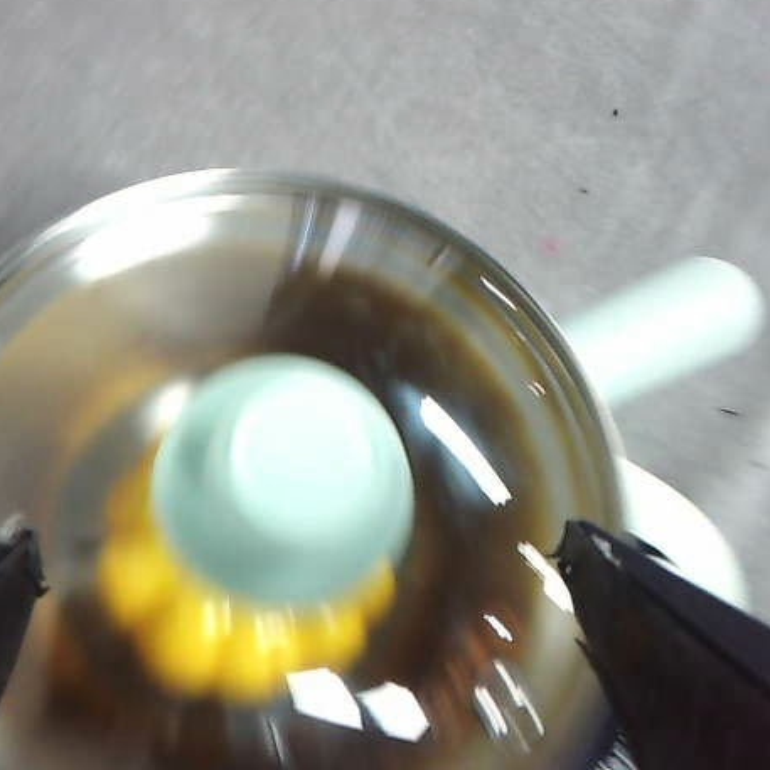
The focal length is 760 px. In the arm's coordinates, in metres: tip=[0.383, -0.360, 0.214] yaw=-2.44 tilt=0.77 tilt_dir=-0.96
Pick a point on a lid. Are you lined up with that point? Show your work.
Lid: at (241, 469)
Spot straight below the gripper: (305, 556)
Offset right in the picture: about -0.011 m
Offset up in the picture: about 0.012 m
Picture right, in the arm's axes = (cos(yaw), sin(yaw)) = (cos(-2.44), sin(-2.44)) = (-0.764, -0.645)
Picture up, in the arm's axes = (-sin(yaw), cos(yaw)) = (0.645, -0.764)
Move = offset right * picture right + offset up * picture up = -0.011 * (-0.764, -0.645) + 0.012 * (0.645, -0.764) = (0.016, -0.002) m
Goal = tip + move = (0.383, -0.360) + (0.016, -0.002) = (0.399, -0.362) m
Distance to move = sqrt(0.016^2 + (-0.002)^2) = 0.016 m
Lined up (within 0.02 m)? 0.016 < 0.02, so yes
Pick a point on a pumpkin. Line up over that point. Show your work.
Pumpkin: at (208, 620)
Spot straight below the gripper: (305, 556)
Offset right in the picture: about -0.017 m
Offset up in the picture: about -0.008 m
Picture right, in the arm's axes = (cos(yaw), sin(yaw)) = (cos(-2.44), sin(-2.44)) = (-0.764, -0.645)
Picture up, in the arm's axes = (-sin(yaw), cos(yaw)) = (0.645, -0.764)
Move = offset right * picture right + offset up * picture up = -0.017 * (-0.764, -0.645) + (-0.008) * (0.645, -0.764) = (0.008, 0.017) m
Goal = tip + move = (0.383, -0.360) + (0.008, 0.017) = (0.391, -0.343) m
Distance to move = sqrt(0.008^2 + 0.017^2) = 0.019 m
Already lined up (within 0.02 m)? 0.019 < 0.02, so yes
